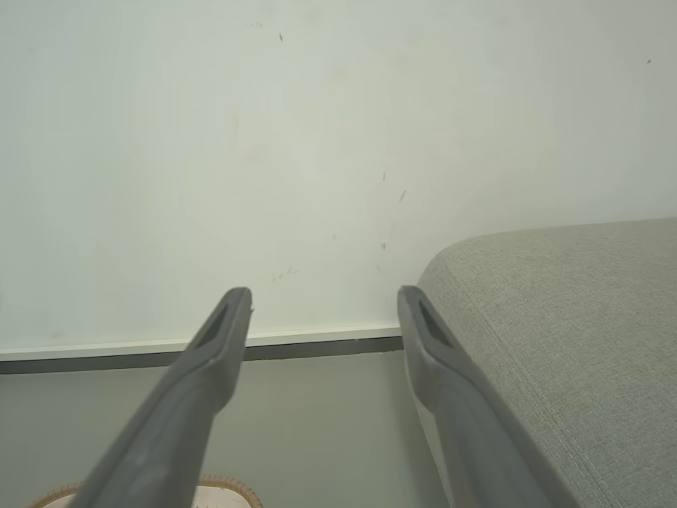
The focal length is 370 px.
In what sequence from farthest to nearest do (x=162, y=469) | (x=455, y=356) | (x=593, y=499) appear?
(x=593, y=499), (x=455, y=356), (x=162, y=469)

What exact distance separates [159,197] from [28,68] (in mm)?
246

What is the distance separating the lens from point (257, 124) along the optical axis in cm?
57.8

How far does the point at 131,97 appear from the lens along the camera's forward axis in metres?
0.56

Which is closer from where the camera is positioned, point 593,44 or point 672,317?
point 672,317

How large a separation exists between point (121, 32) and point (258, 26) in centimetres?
19.0

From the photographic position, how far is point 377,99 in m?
0.57

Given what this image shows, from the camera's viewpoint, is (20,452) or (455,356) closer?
(455,356)

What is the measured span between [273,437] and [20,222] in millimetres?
573

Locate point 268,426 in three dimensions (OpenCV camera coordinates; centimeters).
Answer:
(-12.3, 30.2, 61.7)

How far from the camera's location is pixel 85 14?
510 millimetres

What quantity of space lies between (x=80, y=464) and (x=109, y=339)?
0.806 feet

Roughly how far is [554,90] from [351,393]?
604mm

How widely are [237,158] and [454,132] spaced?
344 millimetres

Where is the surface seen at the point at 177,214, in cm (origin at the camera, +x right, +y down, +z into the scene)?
(-27.4, -6.7, 63.0)

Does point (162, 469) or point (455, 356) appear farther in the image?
point (455, 356)

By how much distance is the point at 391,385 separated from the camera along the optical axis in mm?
688

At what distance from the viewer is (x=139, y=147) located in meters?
0.58

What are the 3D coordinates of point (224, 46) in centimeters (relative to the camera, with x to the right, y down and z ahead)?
(-16.0, -29.0, 53.6)

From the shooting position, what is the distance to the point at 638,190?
0.64m

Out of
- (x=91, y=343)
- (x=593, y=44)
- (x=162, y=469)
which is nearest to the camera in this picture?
(x=162, y=469)

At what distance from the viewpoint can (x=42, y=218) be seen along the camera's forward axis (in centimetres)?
62.2

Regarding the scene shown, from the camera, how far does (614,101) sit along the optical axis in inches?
22.87
